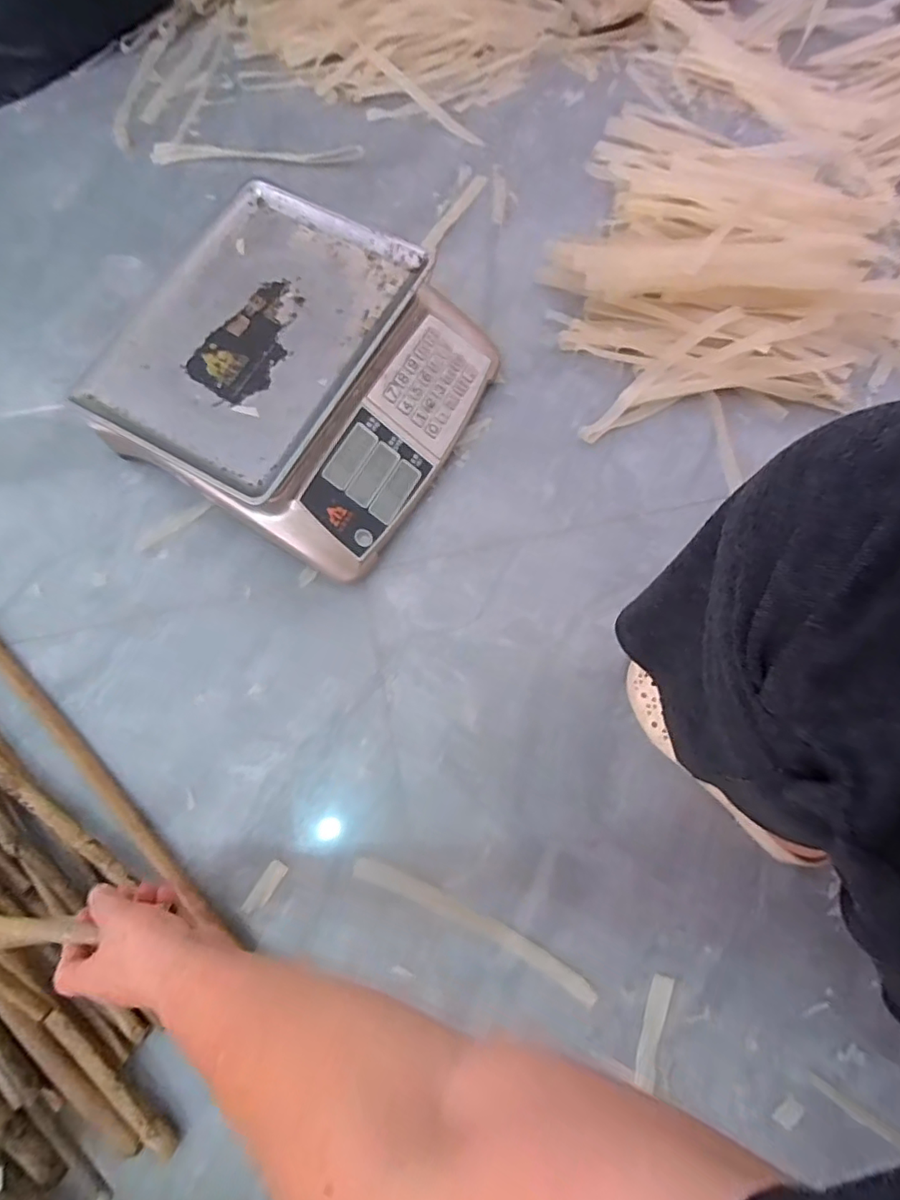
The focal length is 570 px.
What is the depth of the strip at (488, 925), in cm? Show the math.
Endpoints: (355, 860), (597, 994)
Real span ~ 26.1 cm
Span in pixels = sqrt((597 - 355)**2 + (994 - 860)**2) = 277 px
Depth = focal length * real span / span in pixels = 570 * 26.1 / 277 = 53.7 cm
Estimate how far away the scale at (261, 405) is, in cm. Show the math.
Endpoints: (160, 286), (450, 457)
Real span ~ 37.7 cm
Span in pixels = sqrt((450 - 160)**2 + (457 - 286)**2) = 337 px
Depth = focal length * real span / span in pixels = 570 * 37.7 / 337 = 63.8 cm
